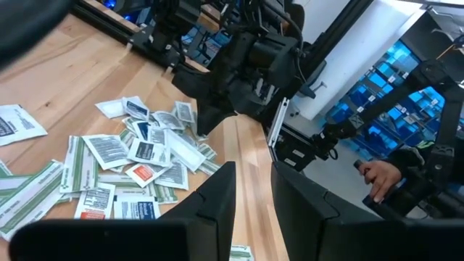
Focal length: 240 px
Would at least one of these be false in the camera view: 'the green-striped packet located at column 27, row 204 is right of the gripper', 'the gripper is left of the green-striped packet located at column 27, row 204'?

Yes.

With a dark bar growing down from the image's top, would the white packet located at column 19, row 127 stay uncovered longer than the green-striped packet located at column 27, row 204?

No.

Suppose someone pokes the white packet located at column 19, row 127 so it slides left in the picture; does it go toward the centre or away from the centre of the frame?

Away from the centre.

